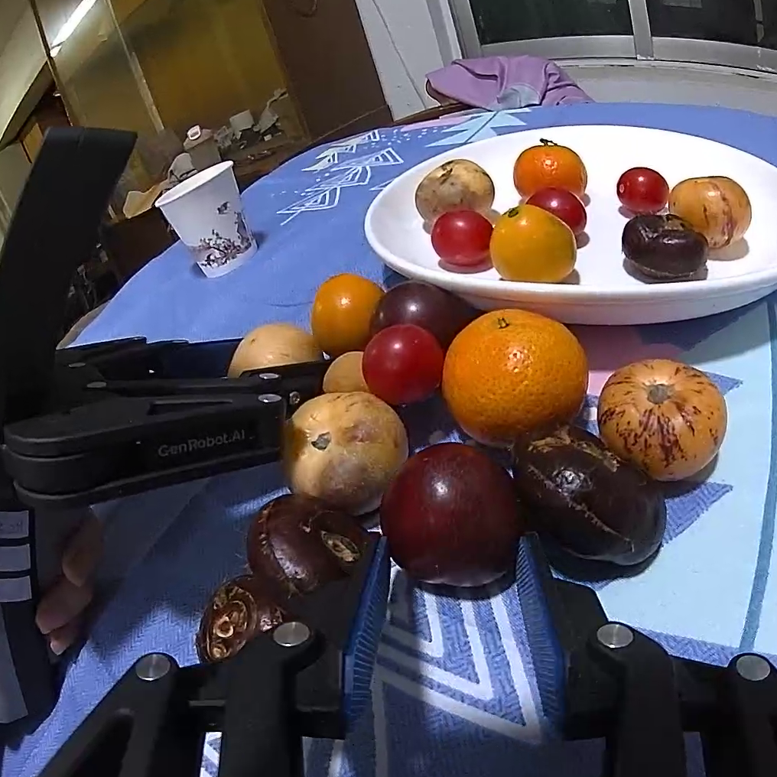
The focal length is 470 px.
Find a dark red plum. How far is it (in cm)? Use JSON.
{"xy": [450, 515], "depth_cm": 10.9}
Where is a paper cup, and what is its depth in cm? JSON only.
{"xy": [209, 228], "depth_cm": 31.6}
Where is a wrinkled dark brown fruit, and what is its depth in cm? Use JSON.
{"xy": [303, 544], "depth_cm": 10.9}
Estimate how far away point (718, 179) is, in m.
0.18
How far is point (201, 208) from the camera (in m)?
0.30
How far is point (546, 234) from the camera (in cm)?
18.1
